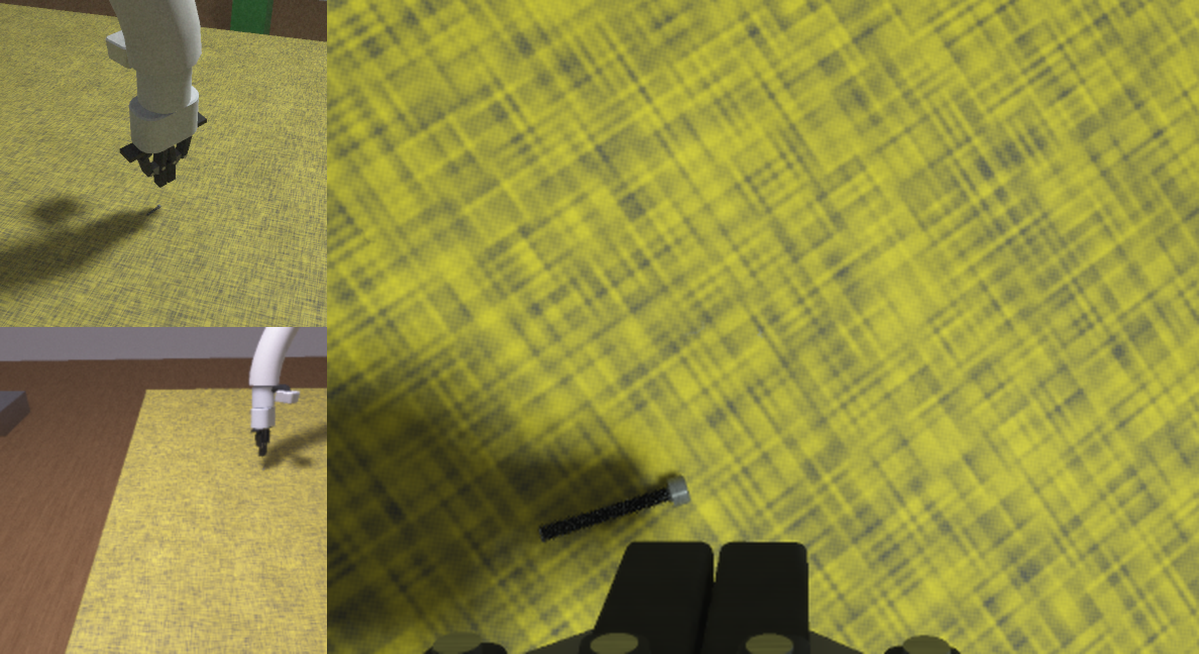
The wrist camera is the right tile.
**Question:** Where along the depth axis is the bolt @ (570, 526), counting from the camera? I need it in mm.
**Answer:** 172

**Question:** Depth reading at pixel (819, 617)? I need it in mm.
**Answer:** 182

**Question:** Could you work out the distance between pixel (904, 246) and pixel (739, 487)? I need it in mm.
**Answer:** 49

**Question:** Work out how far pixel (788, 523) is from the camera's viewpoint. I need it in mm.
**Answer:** 181

